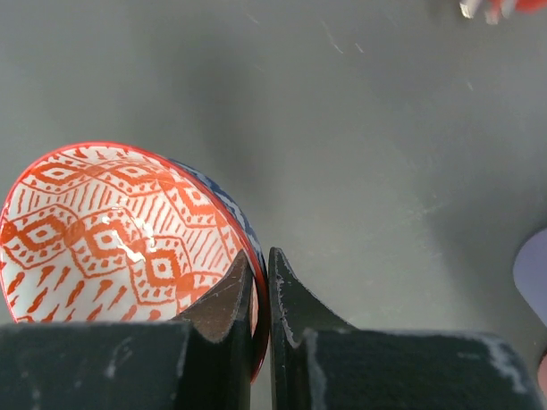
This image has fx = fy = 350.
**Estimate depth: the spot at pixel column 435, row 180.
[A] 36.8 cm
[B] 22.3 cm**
B

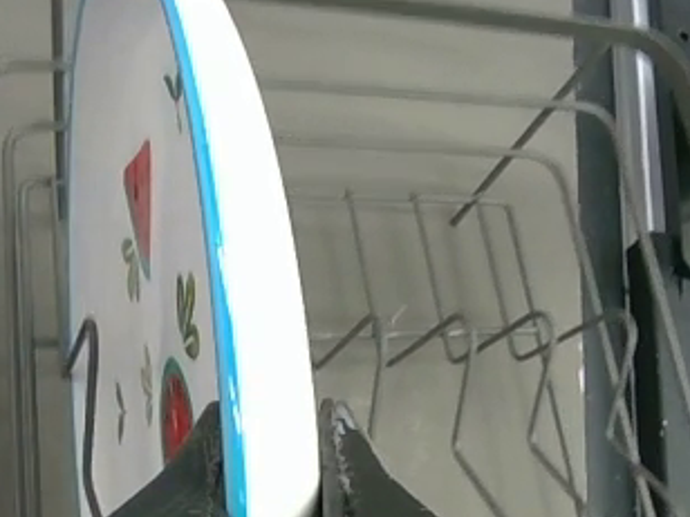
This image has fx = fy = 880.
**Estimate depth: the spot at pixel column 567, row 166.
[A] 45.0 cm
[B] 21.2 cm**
A

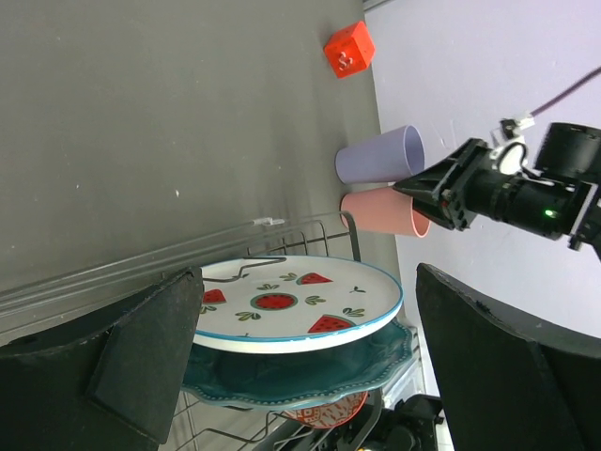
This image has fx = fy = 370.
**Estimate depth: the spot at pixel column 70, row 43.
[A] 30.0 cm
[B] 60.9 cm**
A

